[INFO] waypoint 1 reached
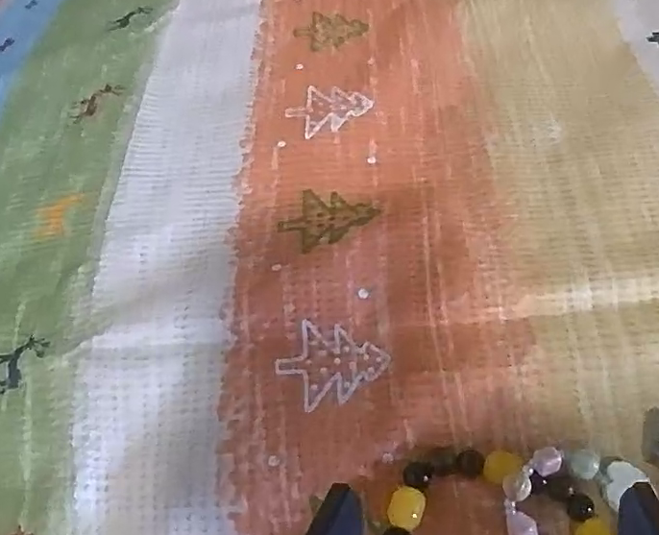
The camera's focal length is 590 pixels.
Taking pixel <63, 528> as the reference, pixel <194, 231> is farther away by 2.5 in.
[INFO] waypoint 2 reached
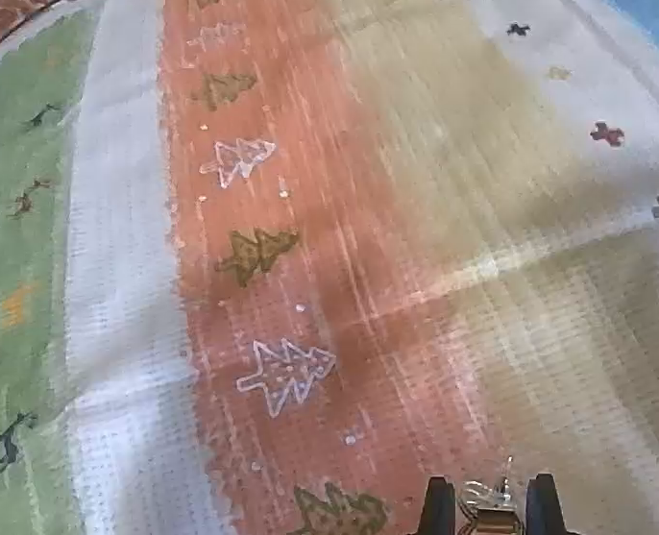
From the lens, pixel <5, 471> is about 9.6 in away.
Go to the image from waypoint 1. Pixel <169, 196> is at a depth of 10.8 in.
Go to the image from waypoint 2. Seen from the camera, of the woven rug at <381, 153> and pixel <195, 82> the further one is pixel <195, 82>.
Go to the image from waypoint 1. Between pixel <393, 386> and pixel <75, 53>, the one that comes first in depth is pixel <393, 386>.
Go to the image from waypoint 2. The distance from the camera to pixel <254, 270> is 11.1 in.
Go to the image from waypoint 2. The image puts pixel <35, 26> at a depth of 19.9 in.
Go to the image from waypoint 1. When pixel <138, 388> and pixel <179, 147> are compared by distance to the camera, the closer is pixel <138, 388>.
